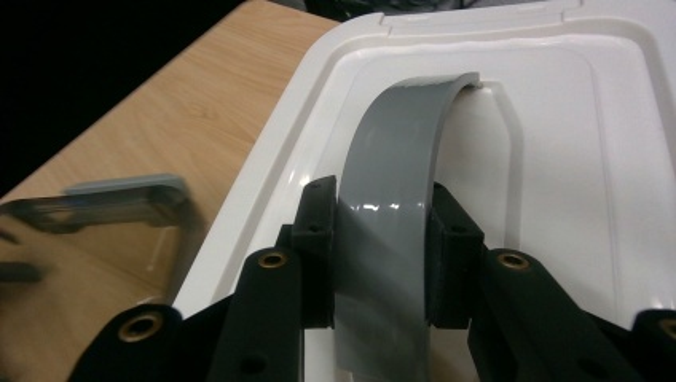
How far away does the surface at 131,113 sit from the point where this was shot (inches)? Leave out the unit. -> 17.4
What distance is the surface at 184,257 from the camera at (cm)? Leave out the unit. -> 30.7
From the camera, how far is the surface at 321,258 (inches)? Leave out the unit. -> 2.9
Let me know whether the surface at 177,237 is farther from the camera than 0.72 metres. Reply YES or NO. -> NO
